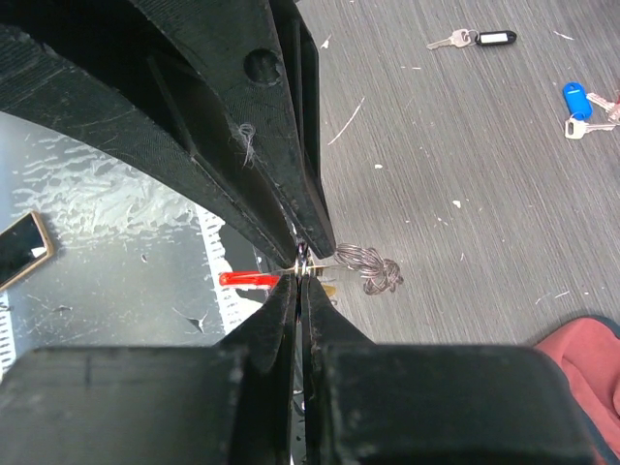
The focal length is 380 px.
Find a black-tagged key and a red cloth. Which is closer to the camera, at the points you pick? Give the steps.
Black-tagged key: at (498, 38), depth: about 46.5 cm
Red cloth: at (584, 346), depth: about 39.9 cm
Comparison: 39.9 < 46.5
Answer: red cloth
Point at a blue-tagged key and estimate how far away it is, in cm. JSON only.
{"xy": [575, 96], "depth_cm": 44.0}
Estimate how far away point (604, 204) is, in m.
0.426
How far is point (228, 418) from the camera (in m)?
0.036
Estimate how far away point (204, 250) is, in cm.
51.8
